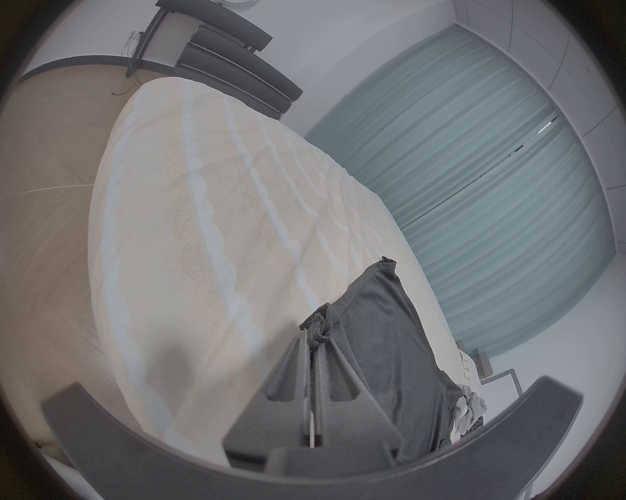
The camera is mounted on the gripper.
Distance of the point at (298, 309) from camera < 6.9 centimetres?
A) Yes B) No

B

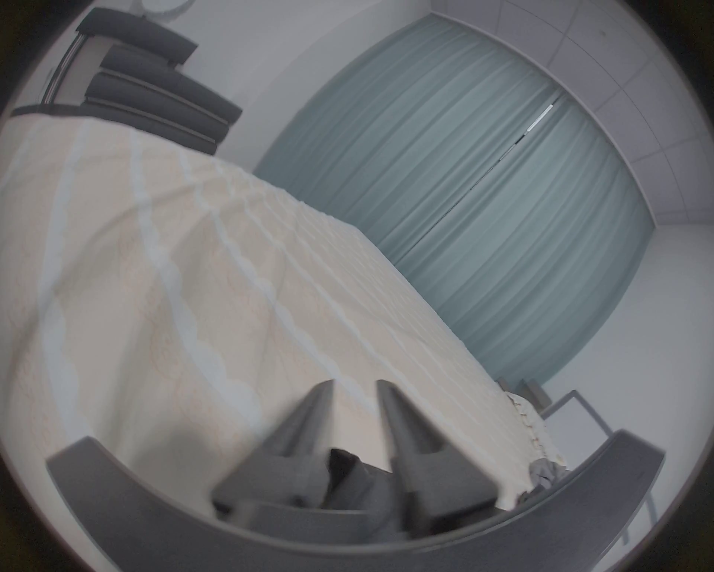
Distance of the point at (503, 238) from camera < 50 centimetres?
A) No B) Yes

A

